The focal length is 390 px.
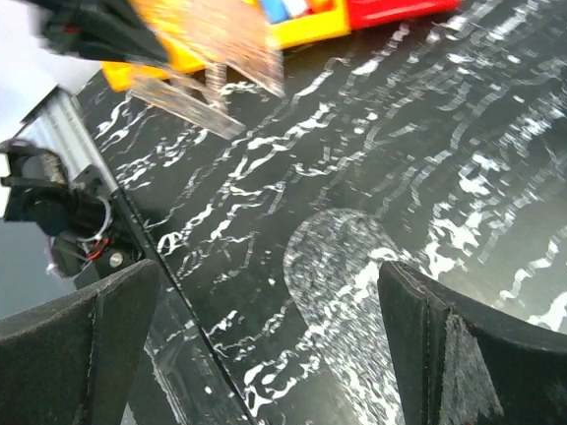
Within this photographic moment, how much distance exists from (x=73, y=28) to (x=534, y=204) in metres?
0.416

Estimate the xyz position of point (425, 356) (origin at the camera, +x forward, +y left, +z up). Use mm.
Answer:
(100, -37, -38)

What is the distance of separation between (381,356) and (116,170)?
44.8 centimetres

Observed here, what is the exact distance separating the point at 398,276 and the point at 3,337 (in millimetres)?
103

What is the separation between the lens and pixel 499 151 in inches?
14.74

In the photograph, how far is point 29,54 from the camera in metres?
0.632

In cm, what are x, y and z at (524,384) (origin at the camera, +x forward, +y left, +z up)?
(6.0, -3.8, -2.7)

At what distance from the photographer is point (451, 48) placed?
43.1cm

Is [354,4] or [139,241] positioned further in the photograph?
[139,241]

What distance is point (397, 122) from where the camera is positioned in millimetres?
426

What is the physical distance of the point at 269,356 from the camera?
0.395 meters

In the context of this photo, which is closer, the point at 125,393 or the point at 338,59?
the point at 125,393

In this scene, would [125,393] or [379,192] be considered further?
[379,192]

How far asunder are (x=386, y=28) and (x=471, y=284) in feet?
1.051

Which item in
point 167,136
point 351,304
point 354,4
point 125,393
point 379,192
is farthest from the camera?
point 167,136

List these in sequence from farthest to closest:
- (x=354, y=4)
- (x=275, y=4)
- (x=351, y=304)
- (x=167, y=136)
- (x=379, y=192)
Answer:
(x=167, y=136), (x=275, y=4), (x=354, y=4), (x=379, y=192), (x=351, y=304)

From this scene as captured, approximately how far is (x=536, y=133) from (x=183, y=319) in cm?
42.1

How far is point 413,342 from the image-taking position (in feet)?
0.357

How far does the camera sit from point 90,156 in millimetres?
609

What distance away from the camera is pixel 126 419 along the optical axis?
0.434 meters

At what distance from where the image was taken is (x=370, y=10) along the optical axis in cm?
43.9

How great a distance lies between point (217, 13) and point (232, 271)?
26.2 cm

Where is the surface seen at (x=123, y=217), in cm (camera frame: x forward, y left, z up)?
(53.6, 22.1, -0.8)
